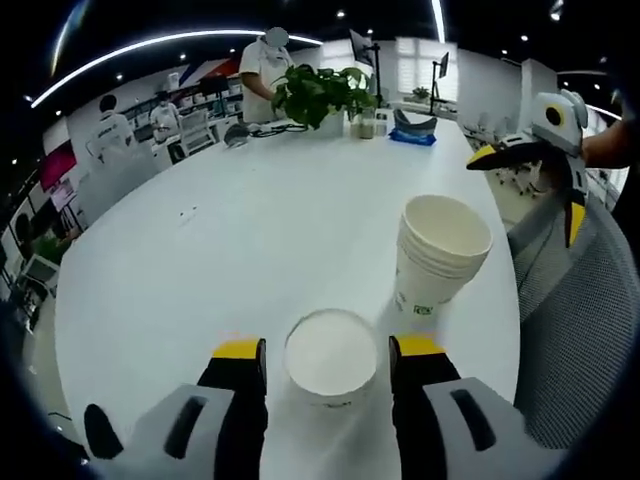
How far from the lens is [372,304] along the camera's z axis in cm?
21.4

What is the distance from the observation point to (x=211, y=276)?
0.829 feet

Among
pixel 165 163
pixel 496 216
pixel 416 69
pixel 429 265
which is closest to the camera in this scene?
pixel 429 265

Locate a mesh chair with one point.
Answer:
(575,330)

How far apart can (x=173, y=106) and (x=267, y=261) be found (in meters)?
4.39

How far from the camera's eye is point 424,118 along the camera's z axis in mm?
1236

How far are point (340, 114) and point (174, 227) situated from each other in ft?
2.23

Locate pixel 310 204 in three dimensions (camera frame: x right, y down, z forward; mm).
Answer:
(-26, -62, 372)

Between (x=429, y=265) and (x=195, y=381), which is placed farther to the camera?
(x=195, y=381)

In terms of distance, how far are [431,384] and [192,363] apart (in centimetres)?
21.9

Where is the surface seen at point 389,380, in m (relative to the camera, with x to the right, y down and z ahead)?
(0.056, 0.124, 0.150)

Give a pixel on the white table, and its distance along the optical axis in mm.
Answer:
[200, 260], 278 mm

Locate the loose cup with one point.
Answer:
(332, 352)

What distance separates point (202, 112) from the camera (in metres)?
2.24

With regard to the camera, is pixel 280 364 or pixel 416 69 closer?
pixel 280 364

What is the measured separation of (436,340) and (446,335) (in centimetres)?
1.3

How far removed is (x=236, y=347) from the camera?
0.293ft

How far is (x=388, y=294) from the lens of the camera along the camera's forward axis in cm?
22.1

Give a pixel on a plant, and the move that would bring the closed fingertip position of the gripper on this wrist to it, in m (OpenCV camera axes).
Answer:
(318,92), offset (-0.019, -0.524, 0.440)

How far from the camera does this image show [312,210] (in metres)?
0.36

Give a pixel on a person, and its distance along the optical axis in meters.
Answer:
(265,70), 1.107 meters

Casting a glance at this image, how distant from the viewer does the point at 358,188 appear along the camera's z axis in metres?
0.41
